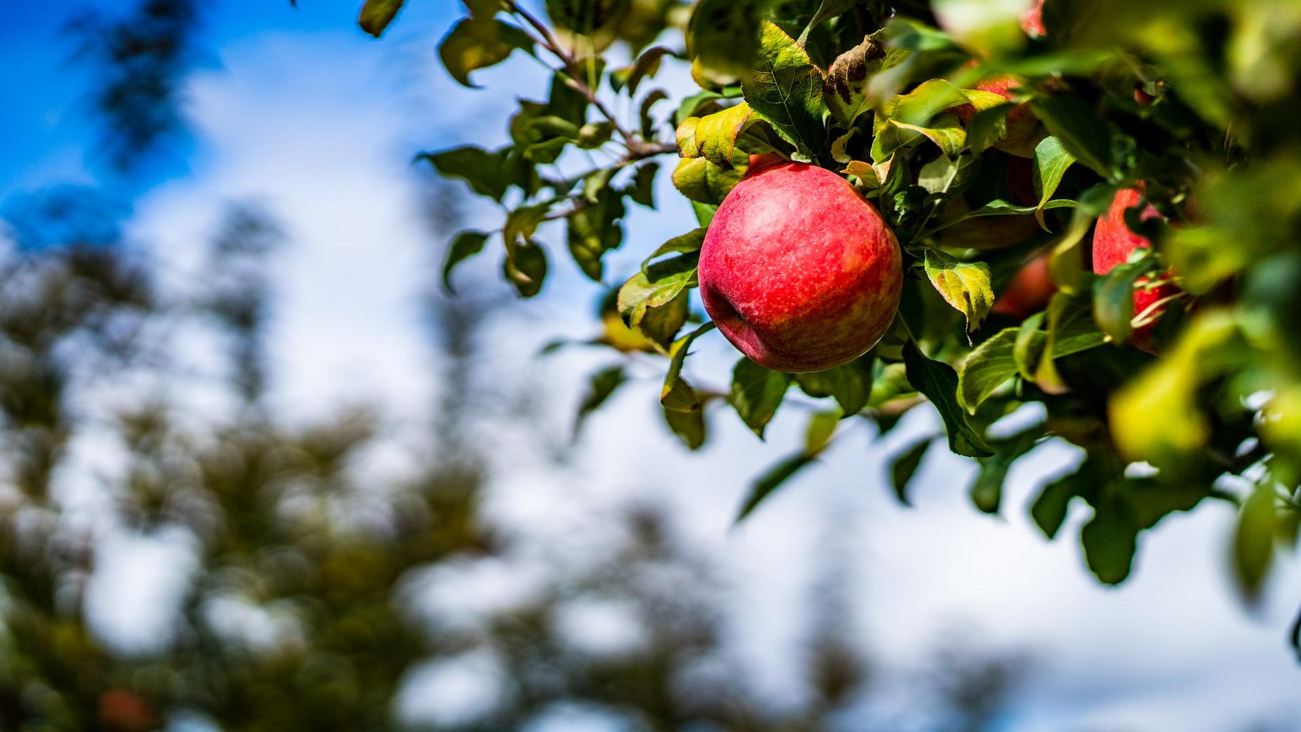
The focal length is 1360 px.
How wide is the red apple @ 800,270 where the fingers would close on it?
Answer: Approx. 0.079 m.
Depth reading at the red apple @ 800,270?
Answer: Approx. 0.519 m.
